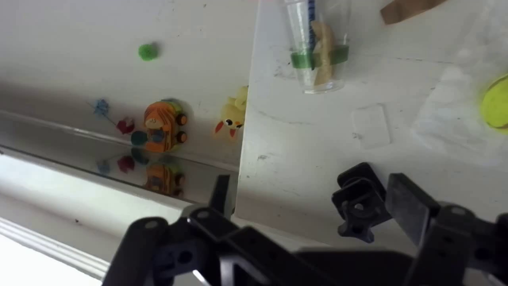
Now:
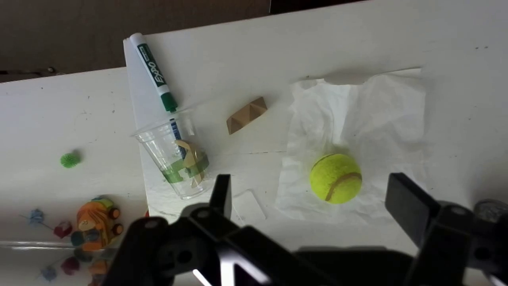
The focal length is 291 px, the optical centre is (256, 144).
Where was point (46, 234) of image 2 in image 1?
[108, 127]
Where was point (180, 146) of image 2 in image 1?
[313, 30]
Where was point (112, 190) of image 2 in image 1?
[184, 94]
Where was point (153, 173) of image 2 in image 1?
[265, 63]
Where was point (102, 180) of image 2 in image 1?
[175, 81]
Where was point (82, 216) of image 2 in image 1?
[150, 113]
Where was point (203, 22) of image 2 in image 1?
out of view
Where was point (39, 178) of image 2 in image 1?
[111, 68]
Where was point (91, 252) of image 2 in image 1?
[150, 154]
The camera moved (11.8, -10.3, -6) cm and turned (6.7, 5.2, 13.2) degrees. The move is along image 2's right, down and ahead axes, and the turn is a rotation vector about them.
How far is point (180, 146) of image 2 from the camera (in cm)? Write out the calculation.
Match in image 1: (313, 30)
Lens distortion: small
Corrected for the turn = (313, 30) rotated by (-6.7, -5.2, -13.2) degrees = (262, 62)
Shift in y = 62 - 146 = -84 px
Pixels from centre = 62 - 144 = -82 px
Depth = (focal length × move down - pixels from centre × move ahead) / shift = (291 × (-10.3) - (-82) × (-6)) / (-84) = (-2997.3 - 492) / (-84) = -3489.3 / (-84) = 41.5 cm
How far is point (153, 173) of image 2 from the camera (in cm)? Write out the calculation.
Match in image 1: (265, 63)
Lens distortion: small
Corrected for the turn = (265, 63) rotated by (-6.7, -5.2, -13.2) degrees = (224, 101)
Shift in y = 101 - 173 = -72 px
Pixels from centre = 101 - 144 = -43 px
Depth = (focal length × move down - pixels from centre × move ahead) / shift = (291 × (-10.3) - (-43) × (-6)) / (-72) = (-2997.3 - 258) / (-72) = -3255.3 / (-72) = 45.2 cm
